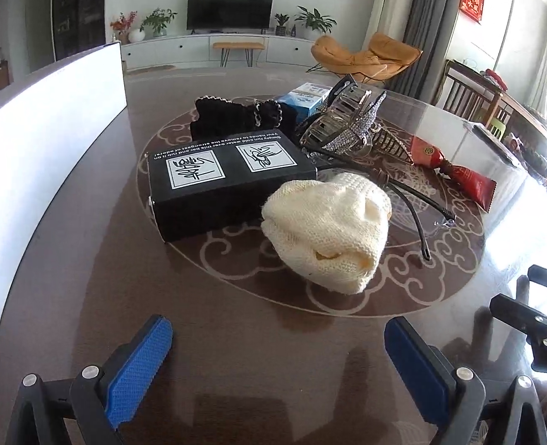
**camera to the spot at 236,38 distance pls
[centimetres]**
208.6 cm

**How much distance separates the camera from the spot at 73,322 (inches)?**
3.9 in

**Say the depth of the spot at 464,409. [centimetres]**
4.0 cm

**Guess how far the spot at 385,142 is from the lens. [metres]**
0.250 m

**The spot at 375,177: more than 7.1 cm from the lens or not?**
yes

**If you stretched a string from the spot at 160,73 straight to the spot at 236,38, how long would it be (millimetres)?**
2294 mm

